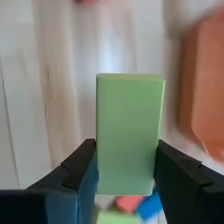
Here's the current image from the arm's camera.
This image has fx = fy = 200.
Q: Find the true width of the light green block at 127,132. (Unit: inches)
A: around 1.1 inches
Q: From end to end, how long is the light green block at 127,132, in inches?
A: around 2.4 inches
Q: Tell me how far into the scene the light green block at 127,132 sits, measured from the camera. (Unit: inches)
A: around 3.7 inches
